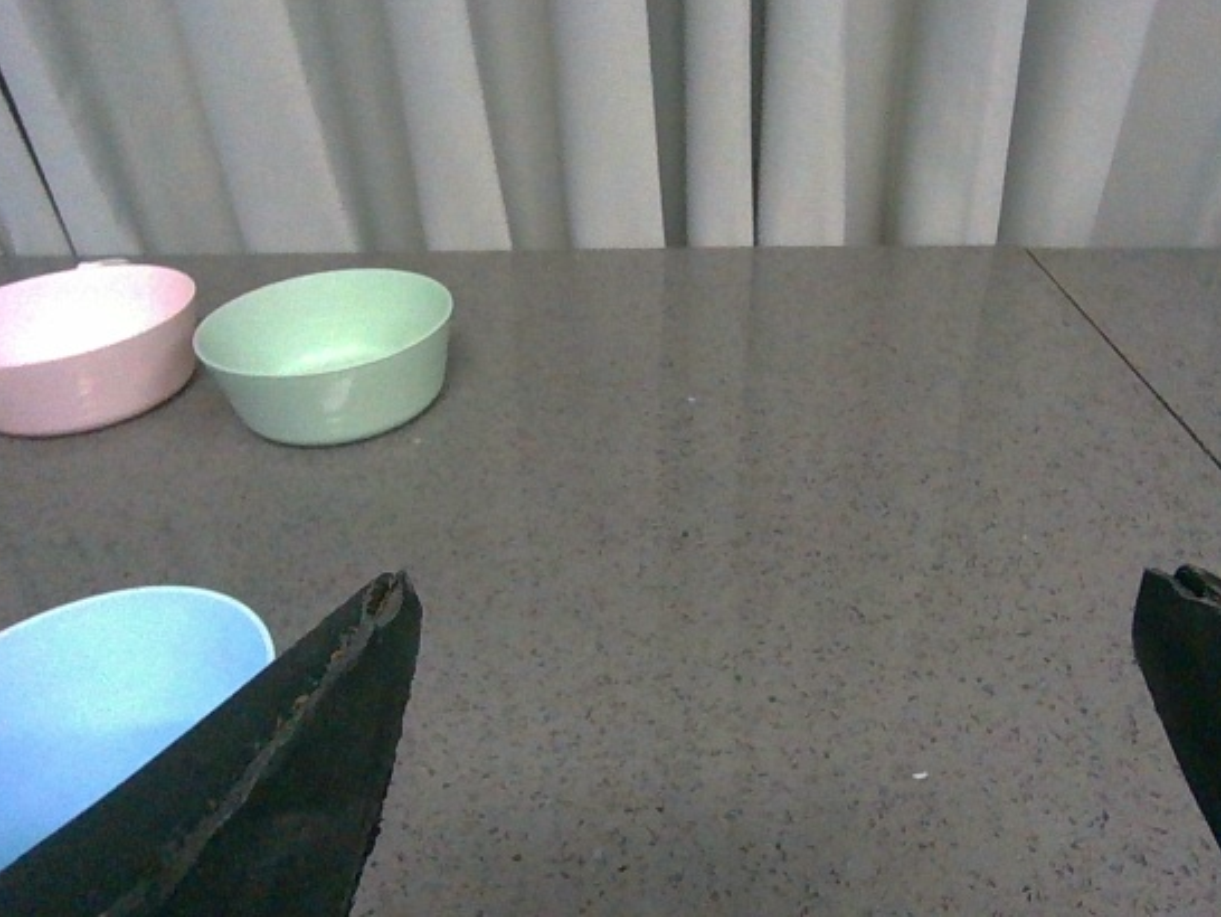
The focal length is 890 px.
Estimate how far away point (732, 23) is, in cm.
56.9
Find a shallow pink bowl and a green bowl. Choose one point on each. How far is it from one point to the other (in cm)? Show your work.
Shallow pink bowl: pixel (95, 379), depth ≈ 41.0 cm
Green bowl: pixel (289, 385), depth ≈ 38.3 cm
Offset in the image plane ≈ 10.3 cm
Depth offset = 41.0 − 38.3 = 2.7 cm
Distance = √(offset in the image plane² + depth offset²) = √(10.3² + 2.7²) = 10.6 cm
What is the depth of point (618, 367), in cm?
47.9
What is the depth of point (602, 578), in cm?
33.5
